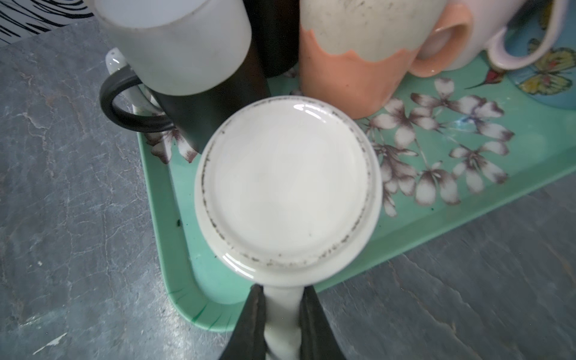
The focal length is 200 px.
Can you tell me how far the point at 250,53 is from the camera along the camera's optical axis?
0.122m

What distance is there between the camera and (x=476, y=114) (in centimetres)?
17.5

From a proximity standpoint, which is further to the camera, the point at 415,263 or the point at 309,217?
the point at 415,263

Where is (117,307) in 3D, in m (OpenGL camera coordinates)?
(-0.126, -0.092, -0.153)

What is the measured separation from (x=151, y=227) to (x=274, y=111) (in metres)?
0.149

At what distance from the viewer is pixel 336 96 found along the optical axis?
0.513ft

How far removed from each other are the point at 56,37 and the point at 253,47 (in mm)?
297

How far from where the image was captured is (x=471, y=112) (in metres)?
0.175

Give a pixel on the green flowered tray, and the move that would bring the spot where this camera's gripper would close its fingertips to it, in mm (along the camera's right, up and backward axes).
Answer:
(174, 249), offset (-80, 1, -57)

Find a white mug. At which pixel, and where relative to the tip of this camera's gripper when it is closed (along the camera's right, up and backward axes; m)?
(286, 187), offset (0.003, 0.047, 0.011)

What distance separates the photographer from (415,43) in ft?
0.388

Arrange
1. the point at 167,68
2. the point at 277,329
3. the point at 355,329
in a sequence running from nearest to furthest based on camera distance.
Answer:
the point at 277,329 → the point at 167,68 → the point at 355,329

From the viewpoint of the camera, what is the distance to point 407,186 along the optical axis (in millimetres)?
161

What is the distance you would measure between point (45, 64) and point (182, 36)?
27.8cm

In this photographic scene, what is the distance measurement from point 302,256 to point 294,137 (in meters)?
0.046

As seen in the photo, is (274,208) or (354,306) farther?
(354,306)

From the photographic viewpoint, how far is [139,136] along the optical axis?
173 mm

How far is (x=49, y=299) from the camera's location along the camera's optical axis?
158 mm

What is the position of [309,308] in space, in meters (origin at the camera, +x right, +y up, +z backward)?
(0.009, -0.042, -0.069)
